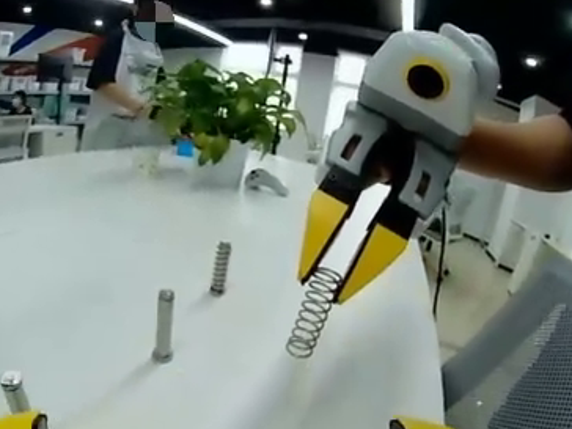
1. How far apart are the spot at (324, 102) and the spot at (3, 146) in real space, point to point?
[a] 9.29 m
[b] 4.37 m
b
2. Estimate the camera's range to the spot at (406, 200).
[a] 0.58 m
[b] 0.19 m
[c] 0.10 m
[d] 0.33 m
b
3. Would the spot at (98, 291) be more than 0.2 m from the camera in this shot?
[a] No
[b] Yes
b
4. Estimate how far from the lens the spot at (3, 146) is.
[a] 0.50 m
[b] 1.94 m
[c] 1.24 m
[d] 0.79 m
b
5. When you look at this picture and think about how far things are from the camera, which would you say is nearer, the spot at (324, 102) or the spot at (120, 129)?
[a] the spot at (324, 102)
[b] the spot at (120, 129)
b
